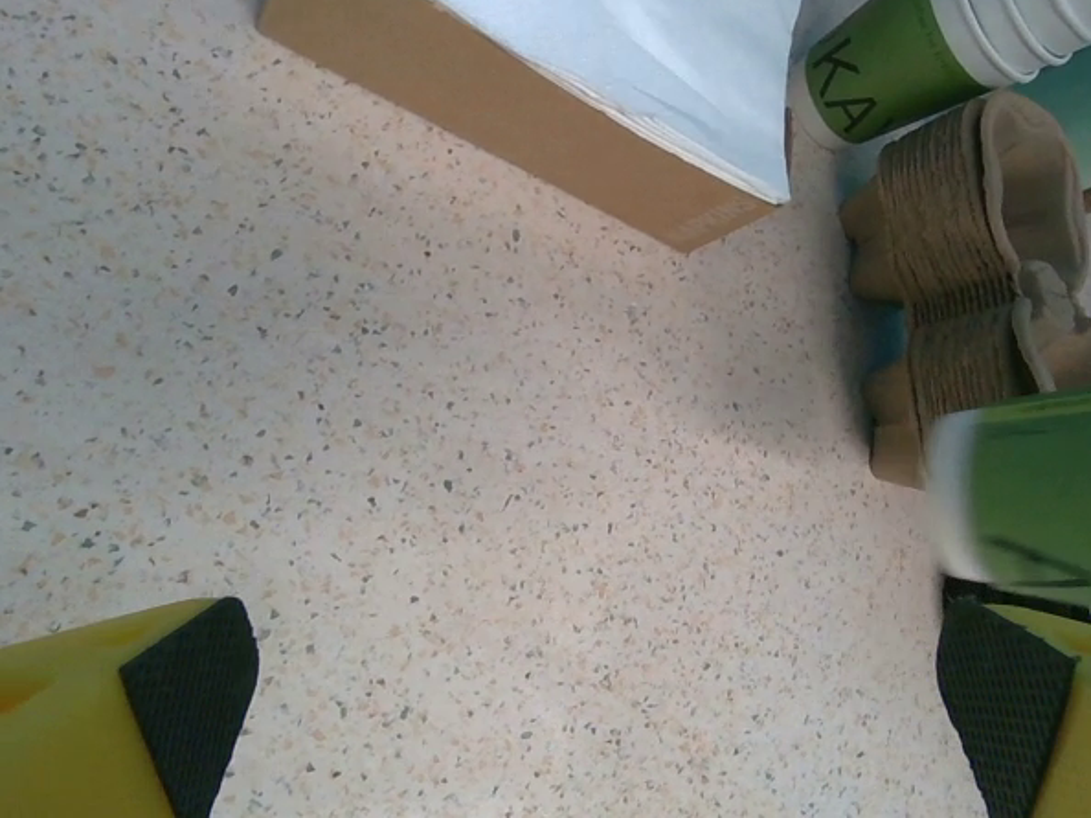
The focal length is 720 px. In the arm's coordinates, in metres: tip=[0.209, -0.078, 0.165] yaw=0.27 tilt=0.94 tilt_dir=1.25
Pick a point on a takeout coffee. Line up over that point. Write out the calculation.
Takeout coffee: pixel (1075, 497)
Going straight down, the gripper lands at: (285, 596)
Error right in the image ≈ 0.173 m
Error up in the image ≈ 0.028 m
Image right, in the arm's axes = (cos(yaw), sin(yaw)) = (cos(0.27), sin(0.27)) = (0.964, 0.267)
Image up, in the arm's axes = (-sin(yaw), cos(yaw)) = (-0.267, 0.964)
Move = error right · image right + error up · image up = 0.173 · (0.964, 0.267) + 0.028 · (-0.267, 0.964) = (0.159, 0.073) m
Target = tip + move = (0.209, -0.078) + (0.159, 0.073) = (0.368, -0.005) m
Length of the move = √(0.159² + 0.073²) = 0.175 m
Already lined up (within 0.02 m)? 0.175 ≥ 0.02, so no
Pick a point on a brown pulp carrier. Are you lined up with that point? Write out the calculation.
Brown pulp carrier: pixel (974, 249)
Going straight down, the gripper lands at: (285, 596)
Error right in the image ≈ 0.284 m
Error up in the image ≈ 0.160 m
Image right, in the arm's axes = (cos(yaw), sin(yaw)) = (cos(0.27), sin(0.27)) = (0.964, 0.267)
Image up, in the arm's axes = (-sin(yaw), cos(yaw)) = (-0.267, 0.964)
Move = error right · image right + error up · image up = 0.284 · (0.964, 0.267) + 0.160 · (-0.267, 0.964) = (0.231, 0.230) m
Target = tip + move = (0.209, -0.078) + (0.231, 0.230) = (0.440, 0.152) m
Length of the move = √(0.231² + 0.230²) = 0.326 m
Lined up (within 0.02 m)? 0.326 ≥ 0.02, so no
